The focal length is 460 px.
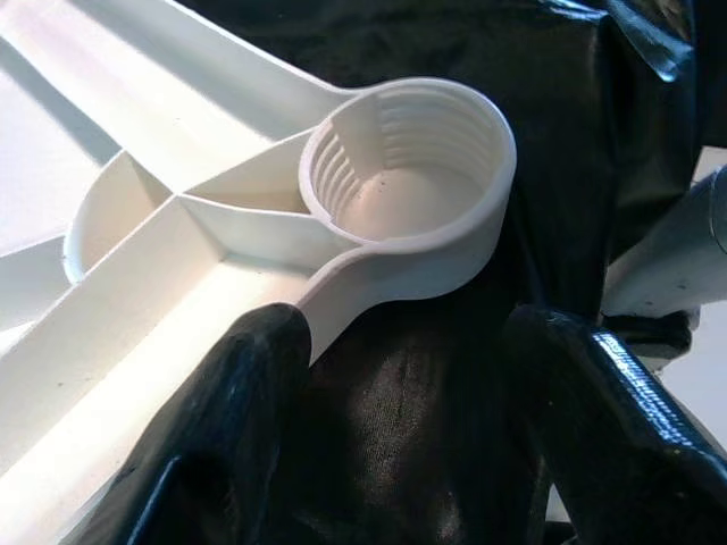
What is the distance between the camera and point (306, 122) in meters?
0.148

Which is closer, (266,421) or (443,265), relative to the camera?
(266,421)

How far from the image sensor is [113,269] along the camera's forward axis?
0.414 ft

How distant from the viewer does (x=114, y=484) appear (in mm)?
62

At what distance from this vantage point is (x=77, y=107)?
17.0 centimetres

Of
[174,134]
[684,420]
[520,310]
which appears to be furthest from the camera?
[174,134]

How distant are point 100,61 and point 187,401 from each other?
0.618ft

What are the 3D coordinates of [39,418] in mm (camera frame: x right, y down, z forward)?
(-87, 38, 118)

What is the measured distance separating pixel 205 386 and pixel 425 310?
6.4 centimetres

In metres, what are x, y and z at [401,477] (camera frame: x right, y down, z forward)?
(0.007, 0.048, 0.107)

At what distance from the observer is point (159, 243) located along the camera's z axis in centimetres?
13.1

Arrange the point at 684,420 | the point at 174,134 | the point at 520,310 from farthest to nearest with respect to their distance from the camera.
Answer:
the point at 174,134, the point at 520,310, the point at 684,420

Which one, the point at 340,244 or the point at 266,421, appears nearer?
the point at 266,421

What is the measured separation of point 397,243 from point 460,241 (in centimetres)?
1.5

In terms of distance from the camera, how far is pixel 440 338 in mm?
113

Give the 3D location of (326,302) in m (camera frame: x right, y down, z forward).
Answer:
(-0.011, 0.007, 0.110)

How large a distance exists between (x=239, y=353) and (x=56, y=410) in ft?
0.266

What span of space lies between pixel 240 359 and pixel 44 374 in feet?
0.284

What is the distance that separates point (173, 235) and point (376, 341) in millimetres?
68

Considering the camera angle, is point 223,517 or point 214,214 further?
point 214,214

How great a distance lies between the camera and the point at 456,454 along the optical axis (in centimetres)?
10.7

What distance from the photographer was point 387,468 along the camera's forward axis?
0.108 m

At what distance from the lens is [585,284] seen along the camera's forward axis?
125 millimetres
